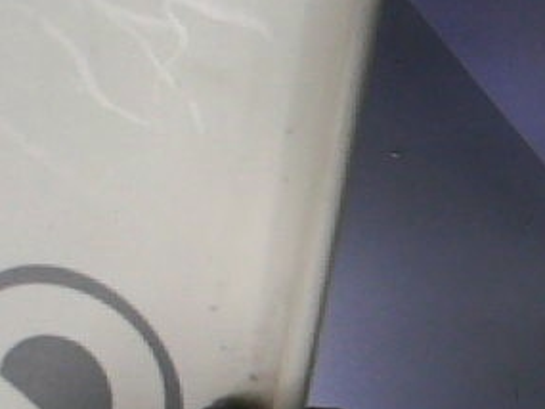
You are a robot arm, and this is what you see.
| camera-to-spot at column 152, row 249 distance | 146mm. |
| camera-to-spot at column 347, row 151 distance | 120mm. |
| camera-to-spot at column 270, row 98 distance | 121mm. |
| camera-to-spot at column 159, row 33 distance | 122mm. |
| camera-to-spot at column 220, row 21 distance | 119mm. |
